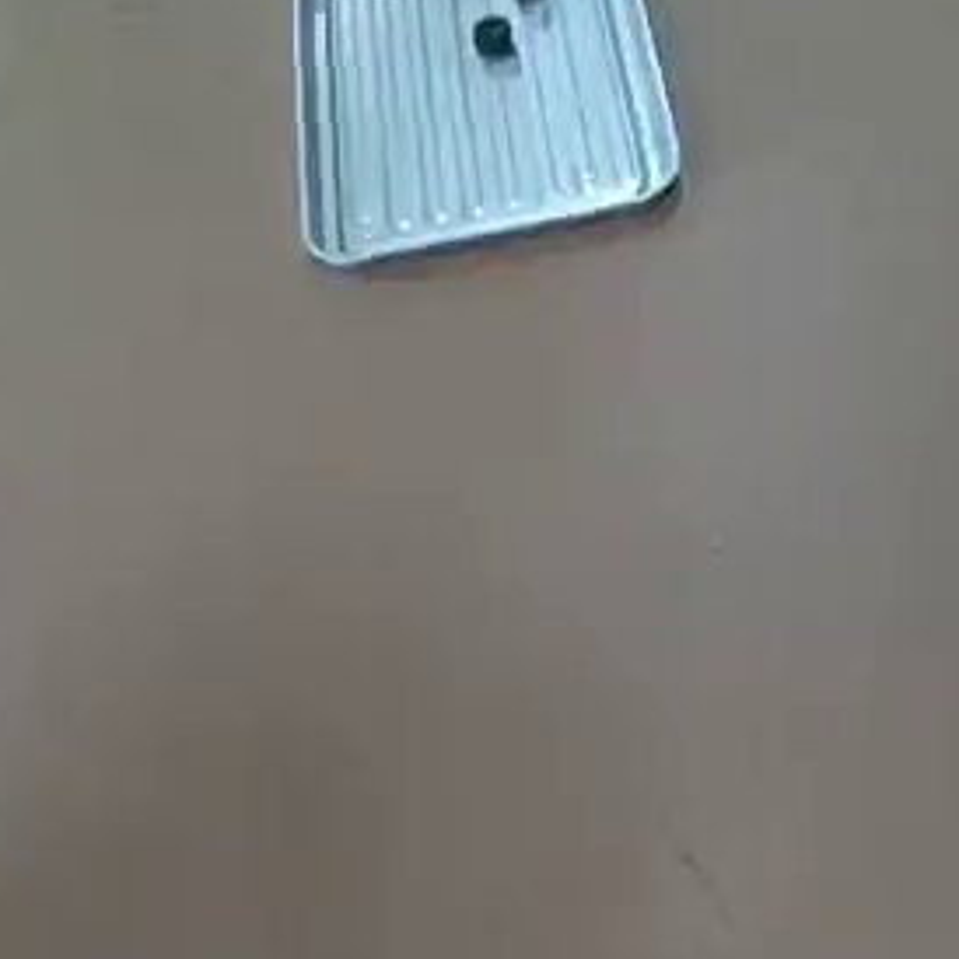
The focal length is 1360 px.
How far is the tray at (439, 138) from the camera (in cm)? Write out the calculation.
Real span ~ 19.9 cm
Edge pixels: (300, 114), (653, 41)
Span in pixels = sqrt((653 - 300)**2 + (114 - 41)**2) = 360 px
Distance from the camera = focal length * real span / span in pixels = 1360 * 19.9 / 360 = 75.2 cm
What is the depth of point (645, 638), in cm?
57.3
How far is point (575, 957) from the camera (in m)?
0.51
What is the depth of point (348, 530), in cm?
62.8
